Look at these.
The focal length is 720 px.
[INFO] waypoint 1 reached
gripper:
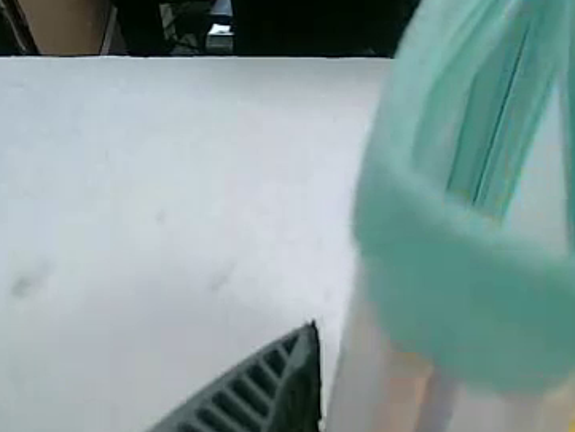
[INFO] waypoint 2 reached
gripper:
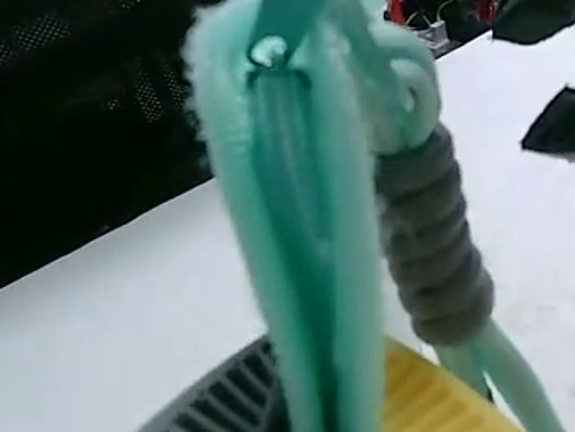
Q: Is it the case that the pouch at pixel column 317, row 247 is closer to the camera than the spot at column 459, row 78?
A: yes
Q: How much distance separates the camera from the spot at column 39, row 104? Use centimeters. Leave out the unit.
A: 58.6
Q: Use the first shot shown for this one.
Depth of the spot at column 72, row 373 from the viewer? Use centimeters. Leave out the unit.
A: 30.8
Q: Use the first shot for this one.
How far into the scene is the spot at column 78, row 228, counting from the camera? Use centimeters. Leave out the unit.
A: 37.5
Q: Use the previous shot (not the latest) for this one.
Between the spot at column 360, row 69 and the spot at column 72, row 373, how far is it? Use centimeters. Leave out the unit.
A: 27.9
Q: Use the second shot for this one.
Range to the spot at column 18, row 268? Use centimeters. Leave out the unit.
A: 69.0
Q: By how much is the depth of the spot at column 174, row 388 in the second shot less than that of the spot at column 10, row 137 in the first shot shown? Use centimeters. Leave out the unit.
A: 6.1
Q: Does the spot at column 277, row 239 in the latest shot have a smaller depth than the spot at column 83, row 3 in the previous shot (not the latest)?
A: yes
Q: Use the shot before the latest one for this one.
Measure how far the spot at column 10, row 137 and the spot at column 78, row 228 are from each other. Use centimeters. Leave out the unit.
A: 9.5
